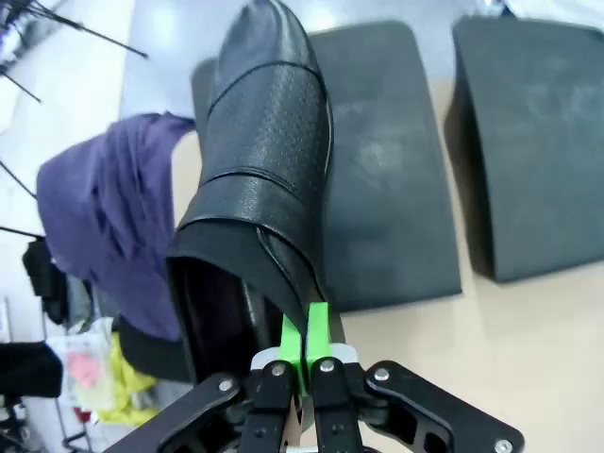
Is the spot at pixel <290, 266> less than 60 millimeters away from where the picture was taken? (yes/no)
no
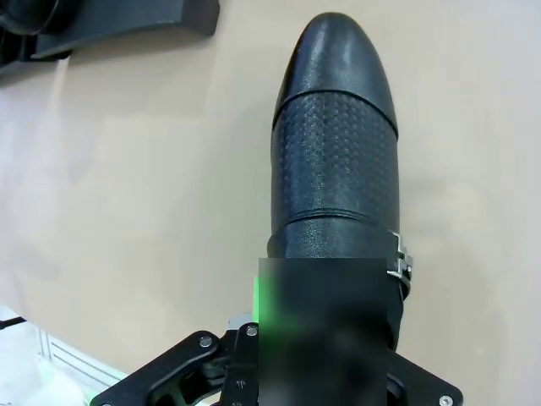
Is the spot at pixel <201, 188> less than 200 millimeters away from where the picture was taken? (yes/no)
no
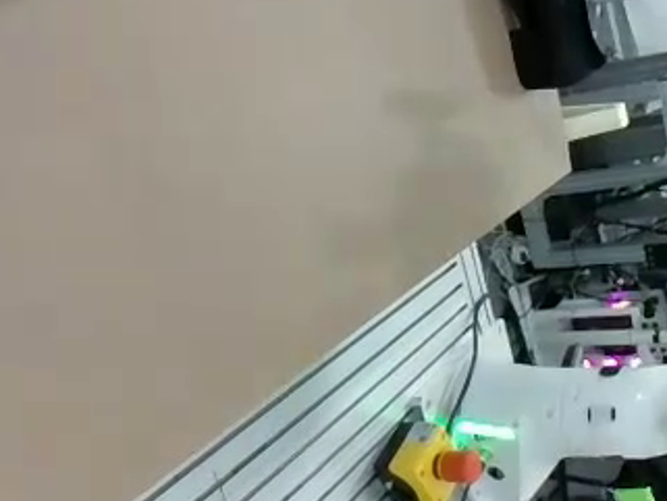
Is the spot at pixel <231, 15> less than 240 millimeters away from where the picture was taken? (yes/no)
no
